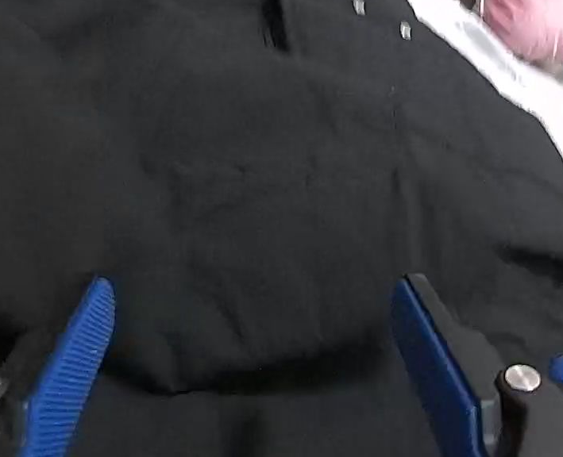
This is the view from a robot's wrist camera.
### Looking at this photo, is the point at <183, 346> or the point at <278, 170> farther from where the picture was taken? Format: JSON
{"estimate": "point at <278, 170>"}

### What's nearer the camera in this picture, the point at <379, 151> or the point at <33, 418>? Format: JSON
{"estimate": "point at <33, 418>"}

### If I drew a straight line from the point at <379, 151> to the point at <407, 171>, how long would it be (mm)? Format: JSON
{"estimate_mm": 20}

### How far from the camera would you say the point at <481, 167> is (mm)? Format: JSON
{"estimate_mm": 322}

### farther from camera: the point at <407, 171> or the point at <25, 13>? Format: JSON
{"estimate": "point at <407, 171>"}

